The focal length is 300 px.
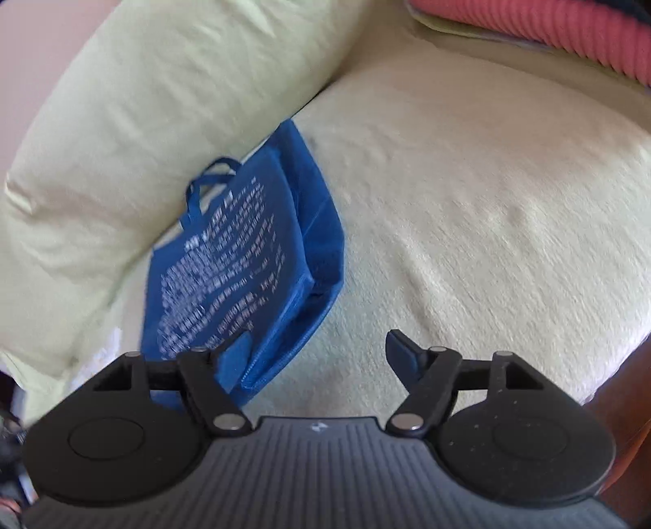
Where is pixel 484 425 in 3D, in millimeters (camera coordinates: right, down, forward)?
(36, 35, 51)

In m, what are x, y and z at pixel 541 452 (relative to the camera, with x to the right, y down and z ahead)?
(0.044, 0.037, 0.038)

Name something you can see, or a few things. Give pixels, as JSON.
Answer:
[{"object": "bag", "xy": [244, 252]}]

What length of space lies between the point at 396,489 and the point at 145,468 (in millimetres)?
43

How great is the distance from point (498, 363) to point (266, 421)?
0.070 meters

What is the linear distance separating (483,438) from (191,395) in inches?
2.68

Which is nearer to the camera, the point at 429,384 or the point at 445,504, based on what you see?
the point at 445,504

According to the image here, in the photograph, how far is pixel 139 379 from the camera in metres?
0.069

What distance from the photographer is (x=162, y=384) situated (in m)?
0.078

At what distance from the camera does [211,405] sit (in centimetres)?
6.2

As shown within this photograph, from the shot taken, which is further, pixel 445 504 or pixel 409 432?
pixel 409 432

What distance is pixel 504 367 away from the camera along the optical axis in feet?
0.249

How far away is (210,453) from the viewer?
0.046 m

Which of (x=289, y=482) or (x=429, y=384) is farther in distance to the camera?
(x=429, y=384)

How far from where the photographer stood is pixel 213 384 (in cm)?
7.2

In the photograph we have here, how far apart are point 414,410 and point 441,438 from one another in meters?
0.012

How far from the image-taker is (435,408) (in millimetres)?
61

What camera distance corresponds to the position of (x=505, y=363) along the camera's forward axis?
0.078 m
